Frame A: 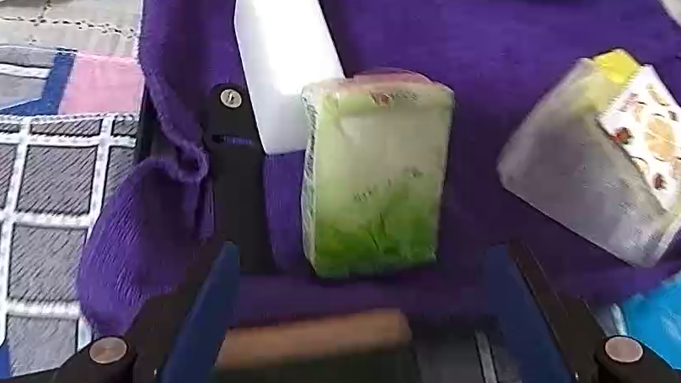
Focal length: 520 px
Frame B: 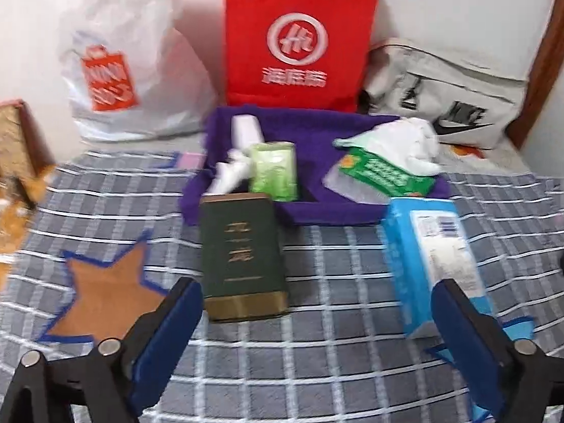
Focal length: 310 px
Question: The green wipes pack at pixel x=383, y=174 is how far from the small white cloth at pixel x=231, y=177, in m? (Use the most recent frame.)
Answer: About 0.206 meters.

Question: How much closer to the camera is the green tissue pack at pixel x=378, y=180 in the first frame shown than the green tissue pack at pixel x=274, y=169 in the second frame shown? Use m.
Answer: 0.190 meters.

